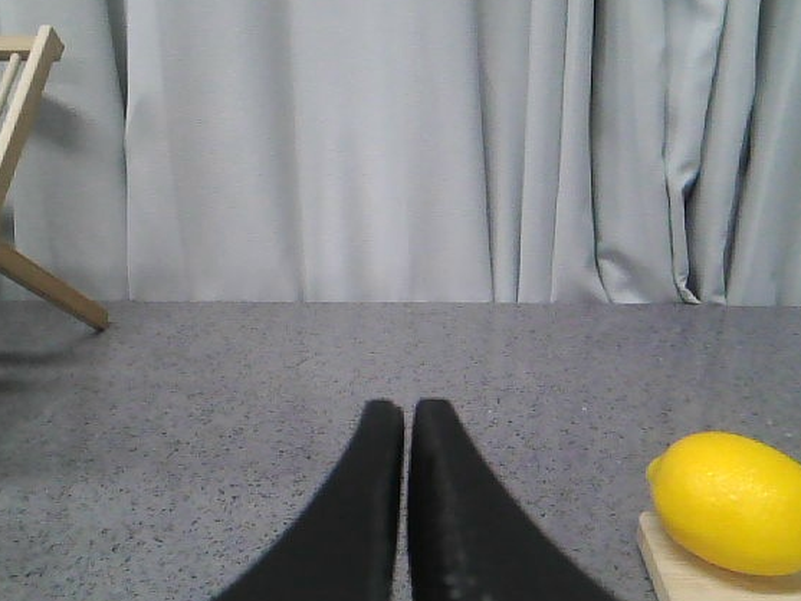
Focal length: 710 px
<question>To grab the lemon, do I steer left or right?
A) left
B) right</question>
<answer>B)</answer>
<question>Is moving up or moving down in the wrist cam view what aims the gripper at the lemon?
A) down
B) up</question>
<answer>A)</answer>
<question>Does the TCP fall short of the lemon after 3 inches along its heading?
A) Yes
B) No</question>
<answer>A)</answer>
